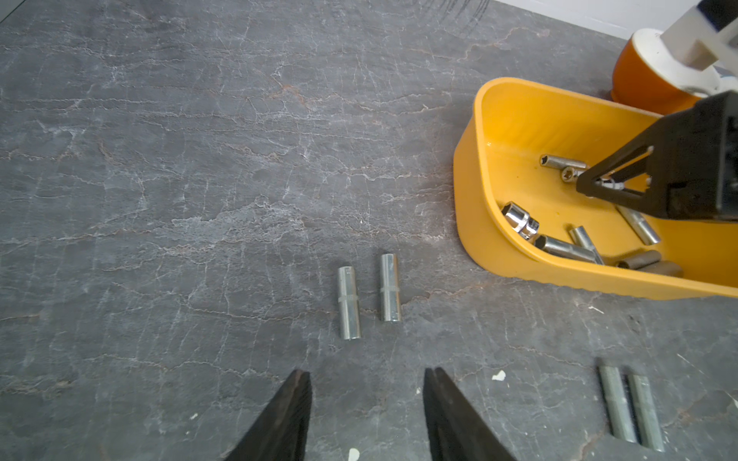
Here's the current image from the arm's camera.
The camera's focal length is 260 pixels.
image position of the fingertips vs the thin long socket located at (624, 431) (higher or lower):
higher
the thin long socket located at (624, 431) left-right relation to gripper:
right
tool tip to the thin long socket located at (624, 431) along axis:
4.3 cm
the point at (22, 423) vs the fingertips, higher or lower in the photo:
lower
